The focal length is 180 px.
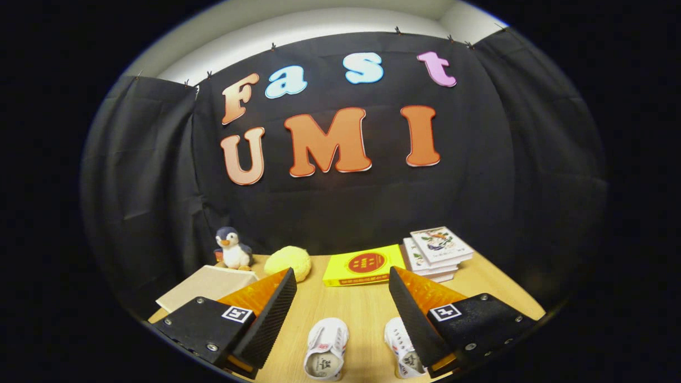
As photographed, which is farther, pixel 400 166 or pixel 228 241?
pixel 400 166

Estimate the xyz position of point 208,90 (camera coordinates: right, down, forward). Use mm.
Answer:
(-945, -844, 842)

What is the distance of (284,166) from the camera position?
2.645ft

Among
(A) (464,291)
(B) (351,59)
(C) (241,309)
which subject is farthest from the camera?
(B) (351,59)

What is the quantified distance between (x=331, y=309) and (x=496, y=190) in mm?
934

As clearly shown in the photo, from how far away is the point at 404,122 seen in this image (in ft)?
2.281

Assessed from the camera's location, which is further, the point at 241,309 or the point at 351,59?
the point at 351,59

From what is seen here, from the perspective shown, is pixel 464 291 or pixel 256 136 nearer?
pixel 464 291

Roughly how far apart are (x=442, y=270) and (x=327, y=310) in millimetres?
360

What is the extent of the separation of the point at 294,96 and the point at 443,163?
0.772 metres

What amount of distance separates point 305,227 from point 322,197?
0.643 ft

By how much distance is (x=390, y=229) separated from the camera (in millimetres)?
790

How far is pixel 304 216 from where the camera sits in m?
0.839

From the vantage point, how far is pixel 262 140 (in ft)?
2.624

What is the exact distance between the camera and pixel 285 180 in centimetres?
82.1

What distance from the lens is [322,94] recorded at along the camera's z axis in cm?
71.7

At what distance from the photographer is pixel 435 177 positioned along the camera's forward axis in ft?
2.393

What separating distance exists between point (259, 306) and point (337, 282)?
48.5 centimetres

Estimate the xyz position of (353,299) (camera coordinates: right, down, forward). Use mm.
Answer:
(38, 356, 438)

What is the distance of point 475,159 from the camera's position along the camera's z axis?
67.7 cm

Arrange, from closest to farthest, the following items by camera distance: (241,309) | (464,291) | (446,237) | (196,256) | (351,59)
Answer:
(241,309)
(464,291)
(446,237)
(351,59)
(196,256)

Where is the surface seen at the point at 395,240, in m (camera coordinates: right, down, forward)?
(0.256, 0.257, 0.793)

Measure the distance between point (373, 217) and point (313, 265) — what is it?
0.350 meters
